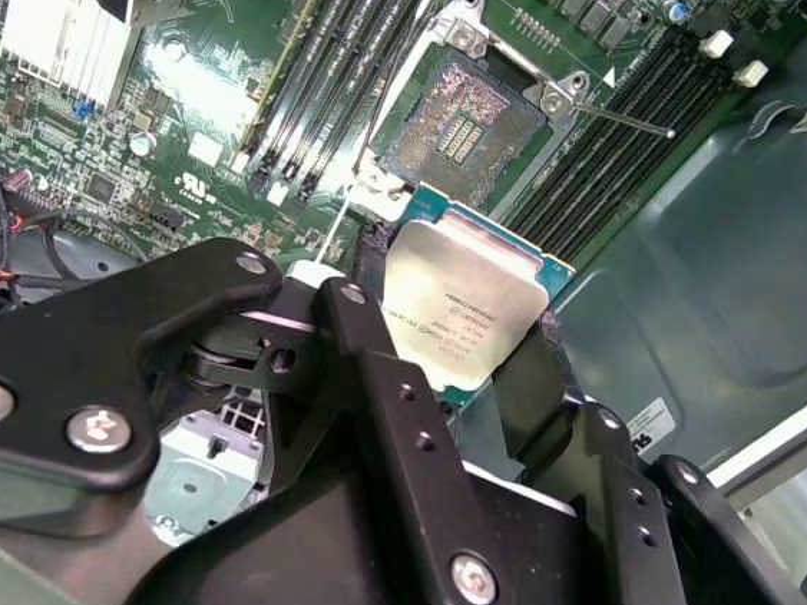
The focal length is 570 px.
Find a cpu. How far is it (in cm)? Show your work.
Position in the image: (468, 304)
Opposite edges: (386, 257), (521, 342)
Span in pixels = √((521 - 386)² + (342 - 257)²) = 160 px
Actual span ≈ 4.3 cm
Distance from the camera = focal length · actual span / span in pixels = 570 · 4.3 / 160 = 15.3 cm
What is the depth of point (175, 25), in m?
0.230
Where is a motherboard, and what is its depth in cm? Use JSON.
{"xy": [195, 105], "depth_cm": 24.8}
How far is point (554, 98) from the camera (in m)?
0.240
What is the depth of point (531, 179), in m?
0.262
